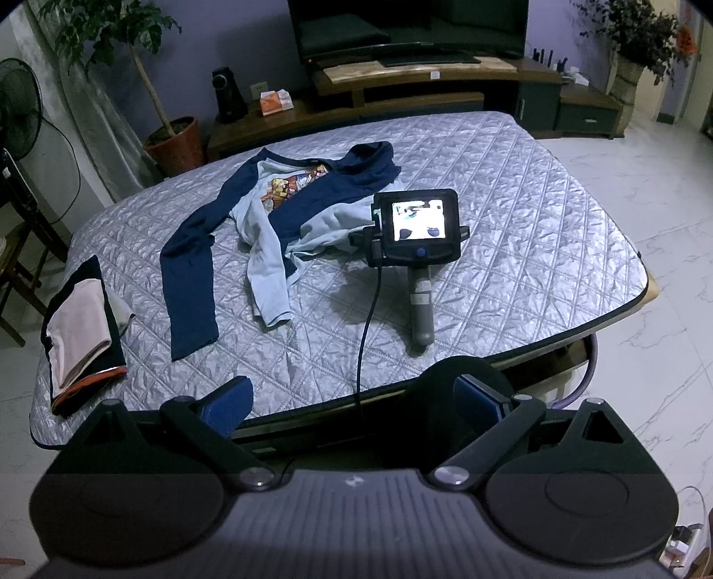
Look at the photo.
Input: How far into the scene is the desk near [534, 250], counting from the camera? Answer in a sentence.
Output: The desk near [534, 250] sits about 44.9 centimetres away.
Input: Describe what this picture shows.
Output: A robot's view of a living room shows a table with a quilted silver cover, holding long-sleeved clothing, a folded pile of fabric and a handheld device with a lit screen, with a TV and potted plants behind.
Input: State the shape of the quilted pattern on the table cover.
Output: The quilted pattern is made of diamonds.
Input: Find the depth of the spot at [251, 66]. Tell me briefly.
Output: Approximately 110.5 centimetres.
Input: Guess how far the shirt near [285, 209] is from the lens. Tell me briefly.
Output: Estimated at 51.3 centimetres.
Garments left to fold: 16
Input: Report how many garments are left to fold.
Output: There are 16 garments left to fold.
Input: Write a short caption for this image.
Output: Clothes and a handheld device on a silver-covered table
